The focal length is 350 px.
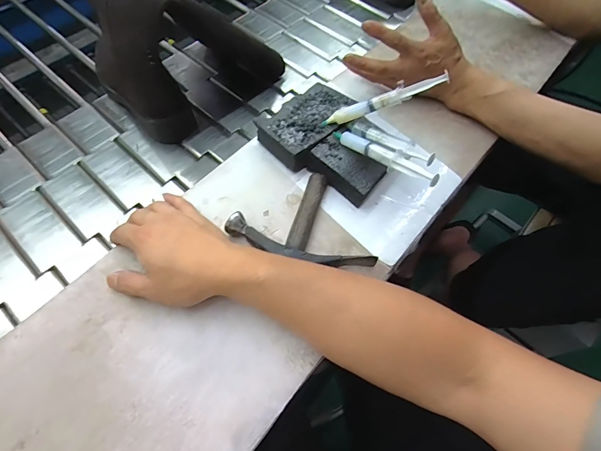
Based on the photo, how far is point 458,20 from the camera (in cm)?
65.6

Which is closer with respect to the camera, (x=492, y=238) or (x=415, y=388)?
(x=415, y=388)

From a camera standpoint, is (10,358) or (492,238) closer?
(10,358)

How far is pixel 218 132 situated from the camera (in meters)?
0.56

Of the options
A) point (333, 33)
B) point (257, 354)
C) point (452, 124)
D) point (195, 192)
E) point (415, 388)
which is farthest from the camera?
point (333, 33)

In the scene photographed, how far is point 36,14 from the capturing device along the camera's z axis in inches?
27.15

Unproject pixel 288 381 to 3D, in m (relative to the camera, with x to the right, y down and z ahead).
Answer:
(-0.012, 0.151, 0.336)

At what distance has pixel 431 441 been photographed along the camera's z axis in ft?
1.43

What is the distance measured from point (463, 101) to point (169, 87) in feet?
1.35

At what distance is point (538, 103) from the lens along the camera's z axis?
1.497 ft

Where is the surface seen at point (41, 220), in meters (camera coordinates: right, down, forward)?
(-0.351, -0.007, 0.468)

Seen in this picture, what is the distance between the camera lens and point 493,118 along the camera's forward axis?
1.598 feet

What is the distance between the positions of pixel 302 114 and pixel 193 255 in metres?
0.25

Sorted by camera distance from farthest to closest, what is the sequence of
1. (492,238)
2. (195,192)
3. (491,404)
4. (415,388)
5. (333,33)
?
(492,238) > (333,33) > (195,192) > (415,388) > (491,404)

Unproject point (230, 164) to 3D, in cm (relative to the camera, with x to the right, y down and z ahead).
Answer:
(-9.2, -8.0, 45.4)

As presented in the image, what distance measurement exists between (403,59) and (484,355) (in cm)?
37.2

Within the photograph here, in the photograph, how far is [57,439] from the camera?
30.5cm

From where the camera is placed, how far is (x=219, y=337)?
0.35m

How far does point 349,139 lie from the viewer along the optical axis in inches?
16.78

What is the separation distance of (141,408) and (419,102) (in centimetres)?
52.5

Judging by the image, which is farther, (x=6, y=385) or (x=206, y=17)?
(x=206, y=17)

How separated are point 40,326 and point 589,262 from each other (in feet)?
3.54

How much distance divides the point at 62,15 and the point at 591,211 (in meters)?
1.16
